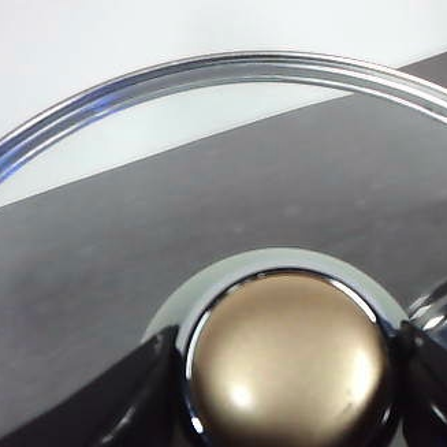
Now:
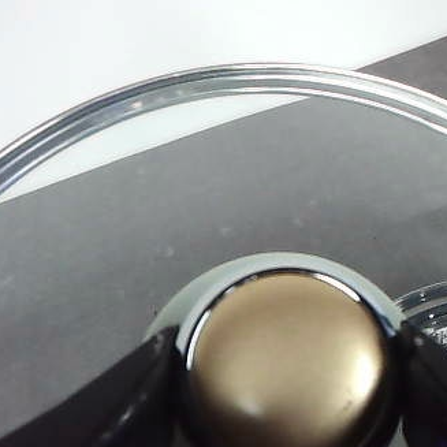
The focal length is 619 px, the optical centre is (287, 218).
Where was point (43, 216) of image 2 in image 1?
[119, 196]
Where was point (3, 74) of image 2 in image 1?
[89, 62]
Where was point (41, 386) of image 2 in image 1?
[120, 349]
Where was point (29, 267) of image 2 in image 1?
[107, 242]
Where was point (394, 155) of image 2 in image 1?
out of view
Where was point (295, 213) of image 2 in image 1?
[359, 198]
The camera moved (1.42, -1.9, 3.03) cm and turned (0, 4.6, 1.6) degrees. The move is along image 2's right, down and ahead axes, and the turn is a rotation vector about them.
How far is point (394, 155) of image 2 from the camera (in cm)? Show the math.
Same point in image 1: out of view, so can't triangulate
Depth: about 72.3 cm
